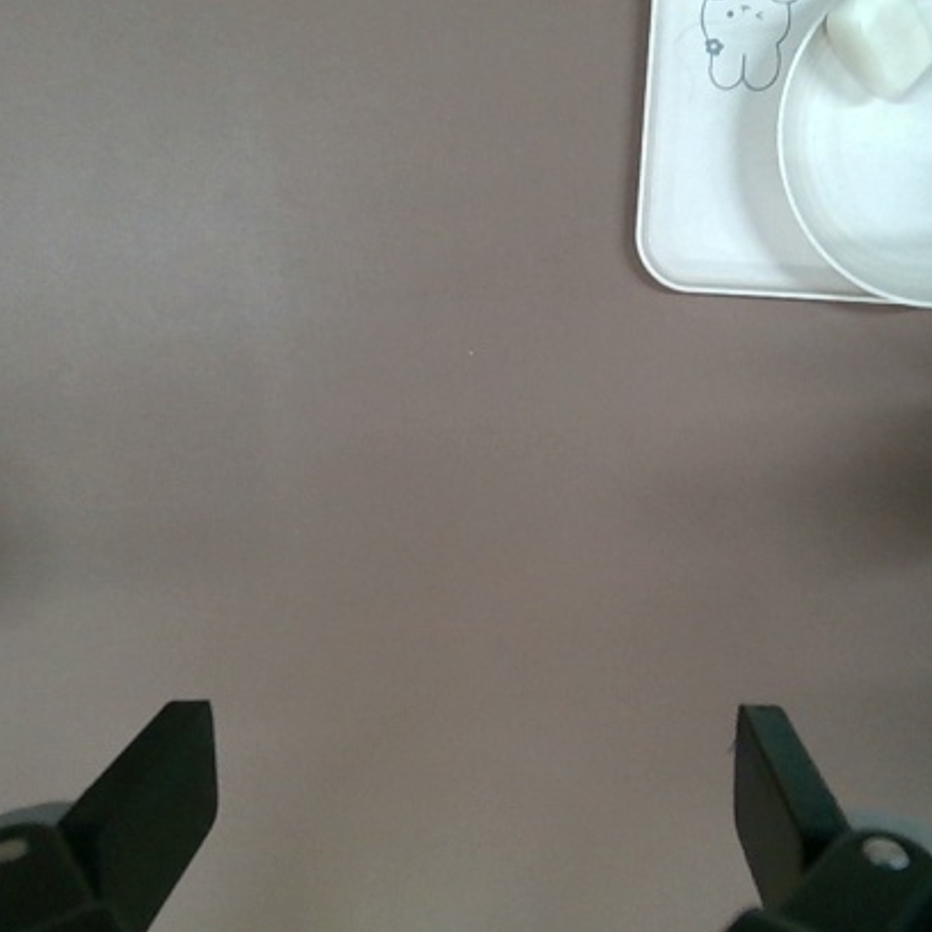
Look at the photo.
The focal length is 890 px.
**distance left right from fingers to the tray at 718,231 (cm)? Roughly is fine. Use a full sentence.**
Lining my fingers up with the tray at 718,231 takes a sideways move of 12 cm to the right.

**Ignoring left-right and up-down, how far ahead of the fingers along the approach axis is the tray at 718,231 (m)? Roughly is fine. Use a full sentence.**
Counting only the direction the gripper points, the tray at 718,231 is ahead of the jaw tips by 0.39 m.

